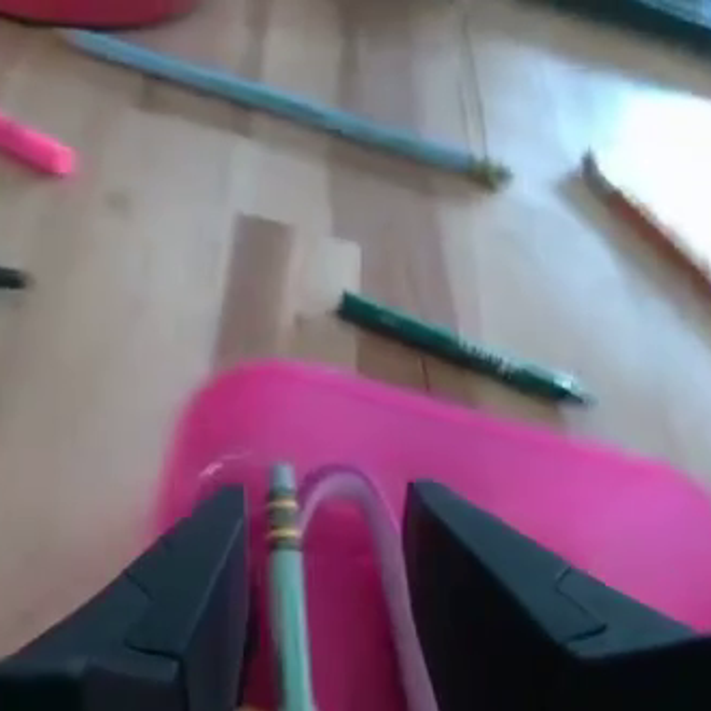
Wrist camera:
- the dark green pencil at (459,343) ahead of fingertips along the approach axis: 4.7 inches.
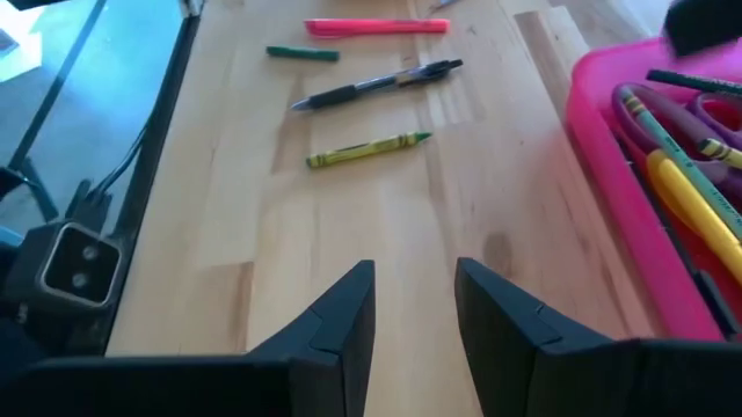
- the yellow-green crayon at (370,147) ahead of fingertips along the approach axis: 6.8 inches.
